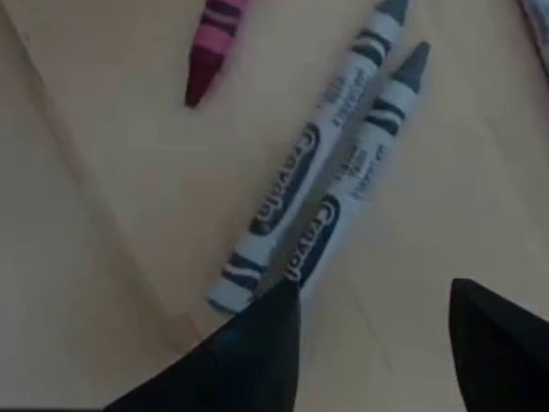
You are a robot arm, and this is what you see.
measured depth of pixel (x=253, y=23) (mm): 129
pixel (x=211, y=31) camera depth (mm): 122
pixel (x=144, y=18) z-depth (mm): 128
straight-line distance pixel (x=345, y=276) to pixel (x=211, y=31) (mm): 66
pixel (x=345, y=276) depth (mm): 130
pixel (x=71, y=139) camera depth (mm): 129
